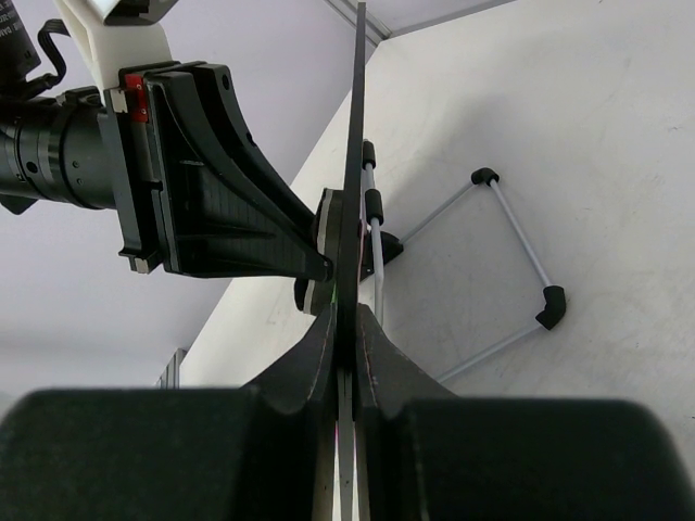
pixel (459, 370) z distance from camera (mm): 280
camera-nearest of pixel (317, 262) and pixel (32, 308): pixel (317, 262)
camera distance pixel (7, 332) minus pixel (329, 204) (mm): 497
